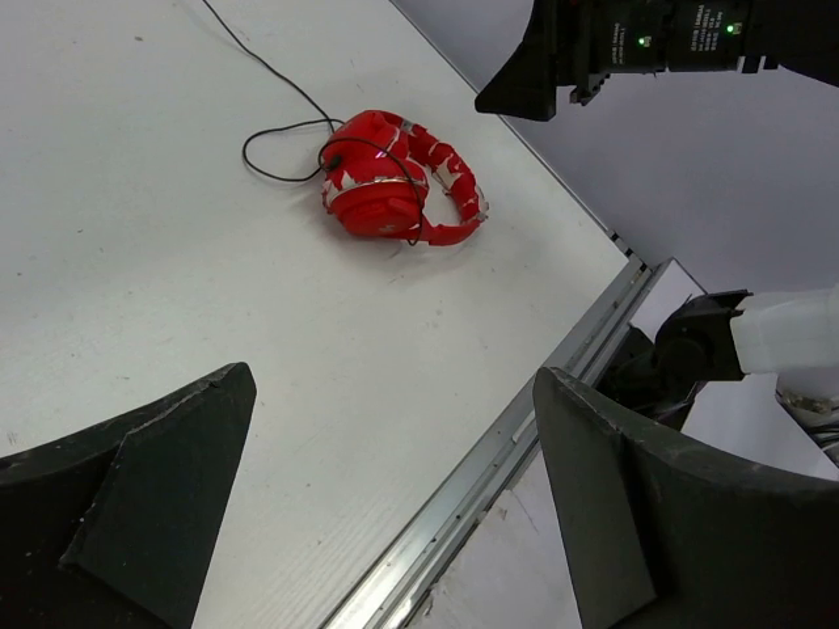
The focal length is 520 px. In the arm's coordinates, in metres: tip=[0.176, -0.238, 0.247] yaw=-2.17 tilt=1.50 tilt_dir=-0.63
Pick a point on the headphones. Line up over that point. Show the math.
Headphones: at (379, 197)
Going straight down, the gripper lands at: (226, 533)
Gap right in the picture ≈ 0.056 m
Gap up in the picture ≈ 0.257 m
Picture right, in the arm's axes = (cos(yaw), sin(yaw)) = (cos(-2.17), sin(-2.17)) = (-0.564, -0.826)
Picture up, in the arm's axes = (-sin(yaw), cos(yaw)) = (0.826, -0.564)
Move = gap right × picture right + gap up × picture up = 0.056 × (-0.564, -0.826) + 0.257 × (0.826, -0.564) = (0.181, -0.191) m
New position = tip + move = (0.176, -0.238) + (0.181, -0.191) = (0.357, -0.429) m
Length of the move = √(0.181² + (-0.191)²) = 0.263 m
Lined up before moving (within 0.02 m)? 0.263 ≥ 0.02, so no
